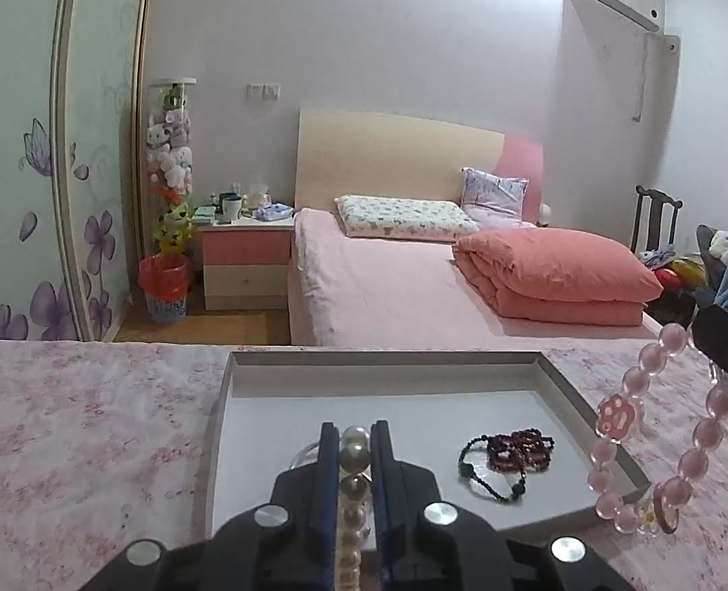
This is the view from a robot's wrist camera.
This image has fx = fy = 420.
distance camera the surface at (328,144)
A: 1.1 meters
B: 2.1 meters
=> B
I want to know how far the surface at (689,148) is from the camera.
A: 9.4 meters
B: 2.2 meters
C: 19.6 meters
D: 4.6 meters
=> B
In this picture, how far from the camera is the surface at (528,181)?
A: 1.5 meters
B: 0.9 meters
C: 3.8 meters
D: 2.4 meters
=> D
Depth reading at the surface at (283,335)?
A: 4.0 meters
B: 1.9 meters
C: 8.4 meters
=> B
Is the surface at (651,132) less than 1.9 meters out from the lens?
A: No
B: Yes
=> A
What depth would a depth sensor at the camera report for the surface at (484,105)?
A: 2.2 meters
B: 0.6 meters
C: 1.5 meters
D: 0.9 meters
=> A
